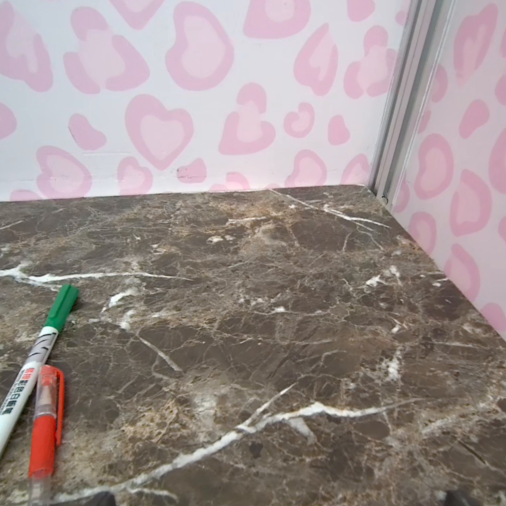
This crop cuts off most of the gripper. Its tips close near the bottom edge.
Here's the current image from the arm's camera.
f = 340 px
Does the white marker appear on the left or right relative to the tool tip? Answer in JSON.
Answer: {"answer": "left"}
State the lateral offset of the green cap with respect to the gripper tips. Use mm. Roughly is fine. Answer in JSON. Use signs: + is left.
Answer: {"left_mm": 157}
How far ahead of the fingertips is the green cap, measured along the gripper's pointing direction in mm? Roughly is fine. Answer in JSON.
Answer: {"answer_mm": 160}
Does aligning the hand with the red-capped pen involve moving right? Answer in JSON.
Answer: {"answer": false}
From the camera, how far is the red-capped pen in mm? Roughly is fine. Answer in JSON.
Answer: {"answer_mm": 186}
